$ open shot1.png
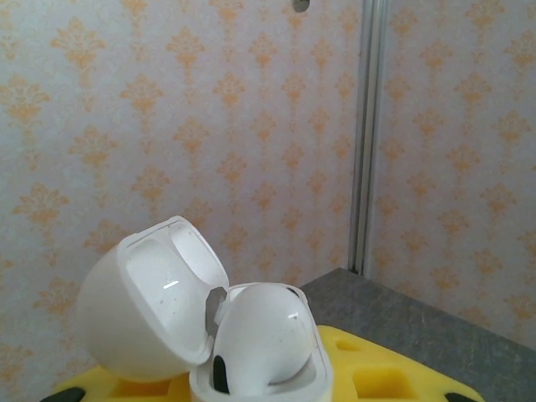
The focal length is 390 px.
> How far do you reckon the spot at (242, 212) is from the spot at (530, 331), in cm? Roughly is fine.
55
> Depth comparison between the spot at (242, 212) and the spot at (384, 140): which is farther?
spot at (384, 140)
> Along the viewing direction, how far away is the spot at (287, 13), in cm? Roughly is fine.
64
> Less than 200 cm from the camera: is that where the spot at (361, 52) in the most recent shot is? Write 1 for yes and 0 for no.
1
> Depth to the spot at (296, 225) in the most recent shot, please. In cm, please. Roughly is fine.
78
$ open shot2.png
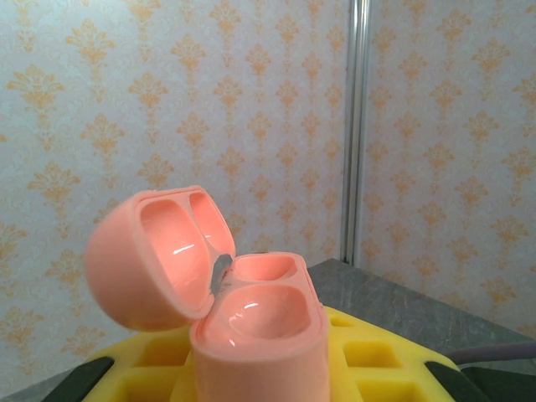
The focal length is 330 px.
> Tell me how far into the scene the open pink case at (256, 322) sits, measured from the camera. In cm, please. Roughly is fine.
7
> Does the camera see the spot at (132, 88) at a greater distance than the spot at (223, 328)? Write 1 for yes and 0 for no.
1
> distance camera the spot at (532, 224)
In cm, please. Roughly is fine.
57
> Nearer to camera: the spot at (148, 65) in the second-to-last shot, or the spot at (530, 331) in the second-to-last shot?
spot at (148, 65) in the second-to-last shot
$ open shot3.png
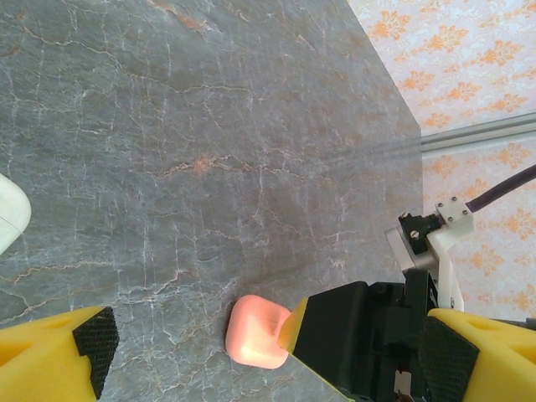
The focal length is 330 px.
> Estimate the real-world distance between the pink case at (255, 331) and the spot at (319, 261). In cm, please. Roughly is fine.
13
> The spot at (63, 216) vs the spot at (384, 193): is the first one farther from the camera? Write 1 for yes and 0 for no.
0
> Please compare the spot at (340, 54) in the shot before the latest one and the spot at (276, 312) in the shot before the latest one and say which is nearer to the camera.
spot at (276, 312) in the shot before the latest one
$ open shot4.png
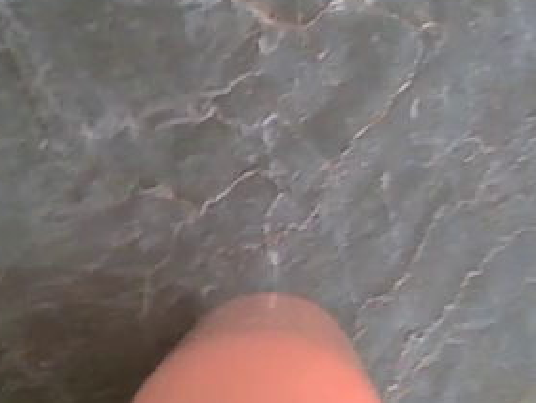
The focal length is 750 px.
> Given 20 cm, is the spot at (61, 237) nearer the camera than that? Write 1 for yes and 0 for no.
1
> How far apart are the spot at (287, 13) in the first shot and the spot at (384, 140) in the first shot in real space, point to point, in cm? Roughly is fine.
34
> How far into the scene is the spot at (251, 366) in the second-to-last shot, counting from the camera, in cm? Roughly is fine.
24
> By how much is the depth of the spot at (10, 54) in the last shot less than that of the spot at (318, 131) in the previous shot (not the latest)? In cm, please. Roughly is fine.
28
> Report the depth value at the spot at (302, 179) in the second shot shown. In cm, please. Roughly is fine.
74
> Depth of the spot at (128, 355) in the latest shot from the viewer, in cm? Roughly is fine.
9
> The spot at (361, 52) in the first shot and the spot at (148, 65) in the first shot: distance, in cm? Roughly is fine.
46
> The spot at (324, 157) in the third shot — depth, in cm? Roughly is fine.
36
